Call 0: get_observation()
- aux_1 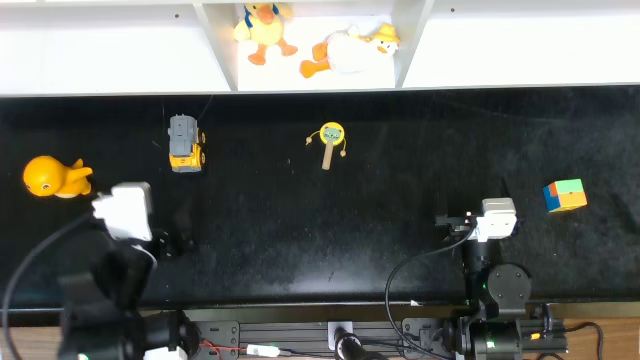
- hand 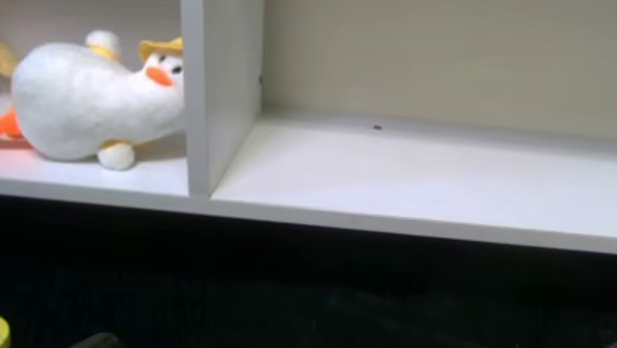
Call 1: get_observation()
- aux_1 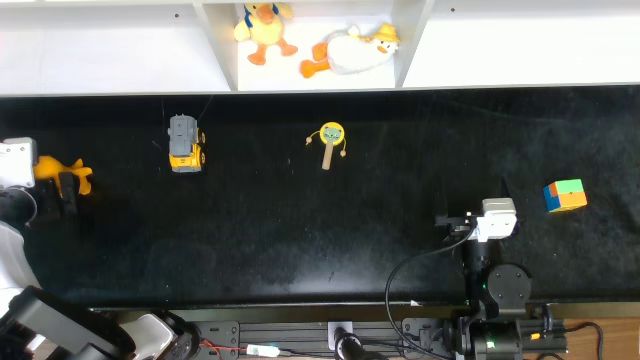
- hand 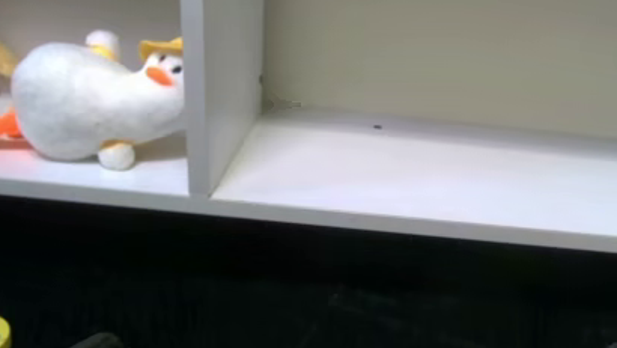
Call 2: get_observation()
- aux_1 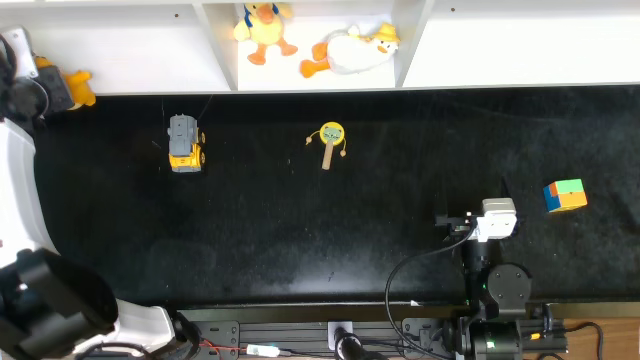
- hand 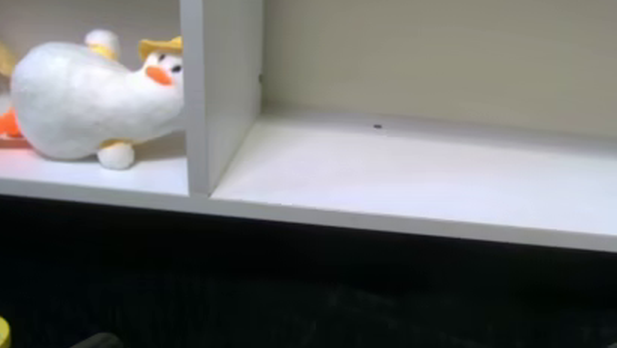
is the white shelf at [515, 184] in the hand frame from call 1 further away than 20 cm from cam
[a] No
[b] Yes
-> b
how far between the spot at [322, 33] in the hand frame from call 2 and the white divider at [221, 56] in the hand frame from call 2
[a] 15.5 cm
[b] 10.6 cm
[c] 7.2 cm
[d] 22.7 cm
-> a
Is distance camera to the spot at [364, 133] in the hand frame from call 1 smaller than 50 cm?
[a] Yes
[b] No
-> a
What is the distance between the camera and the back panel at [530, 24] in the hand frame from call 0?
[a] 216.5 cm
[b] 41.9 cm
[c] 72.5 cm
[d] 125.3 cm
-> b
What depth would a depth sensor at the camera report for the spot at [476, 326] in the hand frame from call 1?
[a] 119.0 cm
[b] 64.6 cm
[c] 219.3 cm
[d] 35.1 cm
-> d
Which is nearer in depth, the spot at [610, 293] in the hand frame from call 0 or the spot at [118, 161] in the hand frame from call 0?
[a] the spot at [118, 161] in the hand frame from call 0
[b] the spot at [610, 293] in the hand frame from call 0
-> a
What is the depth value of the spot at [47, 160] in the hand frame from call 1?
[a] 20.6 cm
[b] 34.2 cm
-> b
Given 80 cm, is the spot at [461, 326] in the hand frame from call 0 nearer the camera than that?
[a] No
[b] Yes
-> b
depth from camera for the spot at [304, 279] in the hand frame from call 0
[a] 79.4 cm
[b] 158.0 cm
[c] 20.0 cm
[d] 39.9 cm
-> d
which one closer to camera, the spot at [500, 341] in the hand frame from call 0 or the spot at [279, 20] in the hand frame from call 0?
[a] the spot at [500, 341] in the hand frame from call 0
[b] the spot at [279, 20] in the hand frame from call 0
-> a
